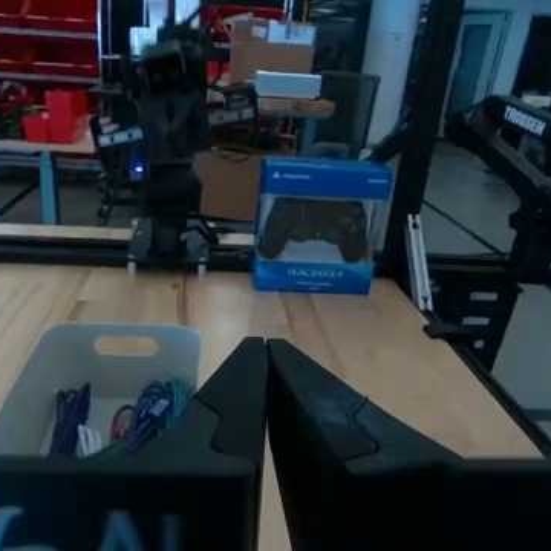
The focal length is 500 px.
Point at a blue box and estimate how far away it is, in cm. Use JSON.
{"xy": [323, 198], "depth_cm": 69.6}
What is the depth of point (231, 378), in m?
0.083
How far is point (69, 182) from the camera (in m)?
4.166
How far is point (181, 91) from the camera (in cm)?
53.5
